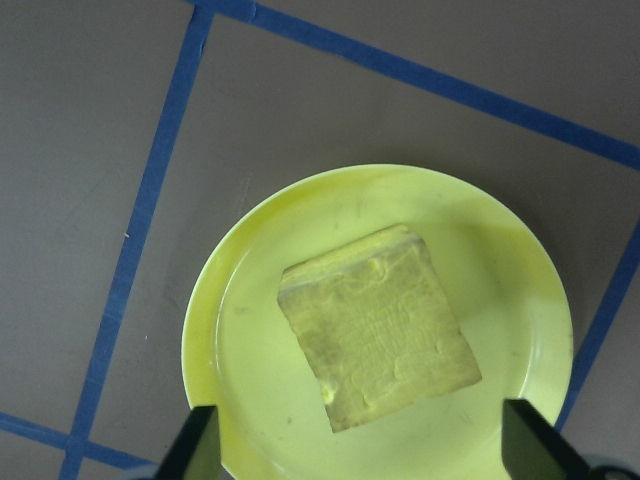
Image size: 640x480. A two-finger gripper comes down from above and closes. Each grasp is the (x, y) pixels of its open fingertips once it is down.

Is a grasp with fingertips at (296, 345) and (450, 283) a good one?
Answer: Yes

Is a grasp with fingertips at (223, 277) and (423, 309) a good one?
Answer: No

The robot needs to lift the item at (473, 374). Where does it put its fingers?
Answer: [[286, 347], [459, 279]]

